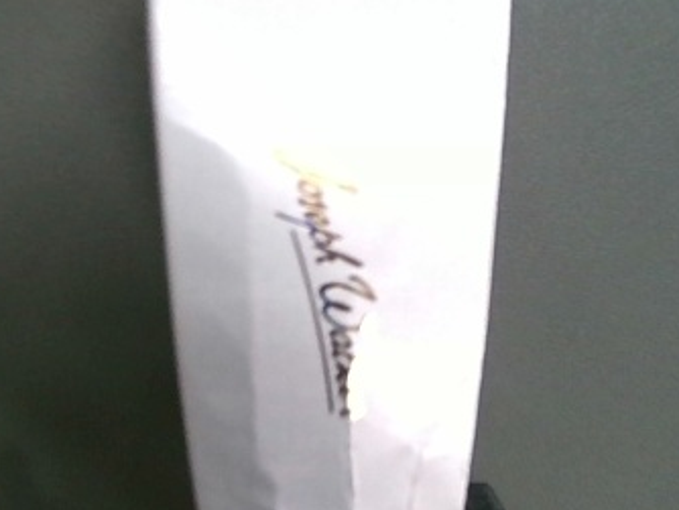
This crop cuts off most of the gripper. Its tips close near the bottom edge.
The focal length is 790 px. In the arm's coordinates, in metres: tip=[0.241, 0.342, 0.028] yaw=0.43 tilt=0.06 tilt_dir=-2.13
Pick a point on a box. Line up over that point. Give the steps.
Box: pixel (328, 246)
Spot straight below the gripper: (213, 488)
Gap right in the image ≈ 0.022 m
Gap up in the image ≈ 0.062 m
Image right, in the arm's axes = (cos(yaw), sin(yaw)) = (cos(0.43), sin(0.43)) = (0.909, 0.417)
Image up, in the arm's axes = (-sin(yaw), cos(yaw)) = (-0.417, 0.909)
Move = gap right * image right + gap up * image up = 0.022 * (0.909, 0.417) + 0.062 * (-0.417, 0.909) = (-0.006, 0.066) m
Target = tip + move = (0.241, 0.342) + (-0.006, 0.066) = (0.235, 0.408) m
Distance to move = sqrt((-0.006)^2 + 0.066^2) = 0.066 m
Lined up before the move (within 0.02 m)? 0.066 >= 0.02, so no
